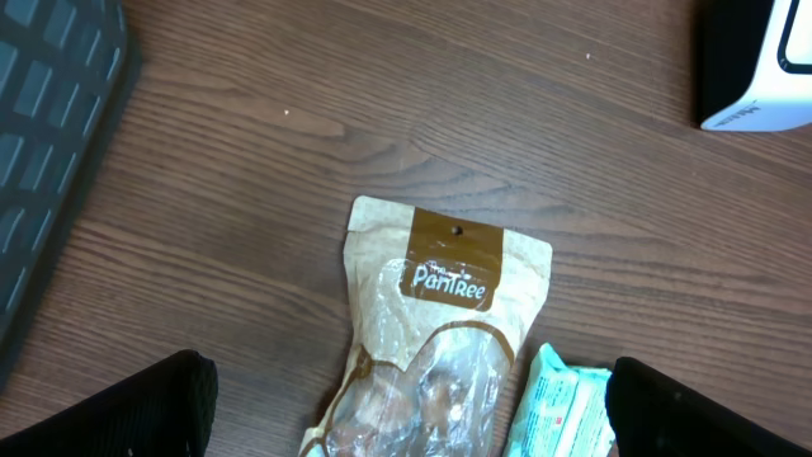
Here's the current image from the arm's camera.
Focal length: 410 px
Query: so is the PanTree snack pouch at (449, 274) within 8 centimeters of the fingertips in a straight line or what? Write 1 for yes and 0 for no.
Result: 0
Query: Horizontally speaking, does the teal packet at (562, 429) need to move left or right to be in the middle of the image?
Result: left
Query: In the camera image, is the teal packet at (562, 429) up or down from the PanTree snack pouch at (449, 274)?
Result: down
